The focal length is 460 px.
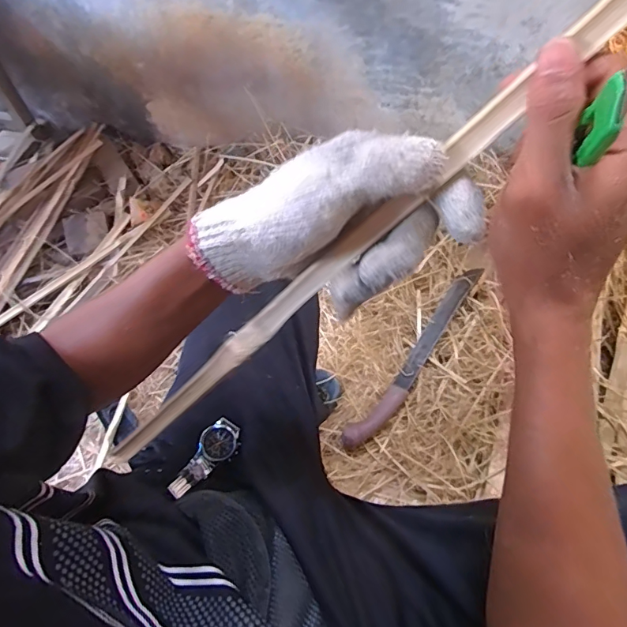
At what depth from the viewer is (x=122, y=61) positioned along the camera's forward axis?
41.16 inches

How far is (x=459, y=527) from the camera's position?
392 millimetres

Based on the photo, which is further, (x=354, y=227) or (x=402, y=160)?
(x=354, y=227)

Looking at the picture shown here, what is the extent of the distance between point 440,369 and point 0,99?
135.4 cm

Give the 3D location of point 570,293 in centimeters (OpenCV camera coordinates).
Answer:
(11.9, -0.9, 21.2)

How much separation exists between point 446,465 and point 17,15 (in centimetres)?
128.1

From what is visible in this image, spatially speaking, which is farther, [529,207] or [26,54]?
[26,54]

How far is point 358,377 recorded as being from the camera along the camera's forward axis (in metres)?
0.854

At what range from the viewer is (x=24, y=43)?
1082mm

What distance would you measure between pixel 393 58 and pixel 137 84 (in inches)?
24.65

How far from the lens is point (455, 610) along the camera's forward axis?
0.332 metres

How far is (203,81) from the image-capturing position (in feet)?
3.353

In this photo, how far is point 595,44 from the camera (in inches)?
7.50

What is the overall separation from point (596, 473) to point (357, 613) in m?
0.227

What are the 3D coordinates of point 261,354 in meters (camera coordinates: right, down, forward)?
(-0.058, 0.045, 0.510)

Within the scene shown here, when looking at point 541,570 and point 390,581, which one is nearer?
point 541,570

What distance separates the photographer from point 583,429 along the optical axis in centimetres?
22.6

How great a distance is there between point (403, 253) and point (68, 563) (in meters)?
0.293

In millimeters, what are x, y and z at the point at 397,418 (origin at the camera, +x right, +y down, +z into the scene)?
(149, 186, 815)

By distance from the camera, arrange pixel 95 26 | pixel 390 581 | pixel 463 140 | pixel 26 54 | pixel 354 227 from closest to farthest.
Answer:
pixel 463 140
pixel 354 227
pixel 390 581
pixel 95 26
pixel 26 54

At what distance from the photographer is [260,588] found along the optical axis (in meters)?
0.376

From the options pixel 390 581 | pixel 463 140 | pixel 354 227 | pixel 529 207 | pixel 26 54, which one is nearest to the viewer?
pixel 529 207

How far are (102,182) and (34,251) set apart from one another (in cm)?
23.9
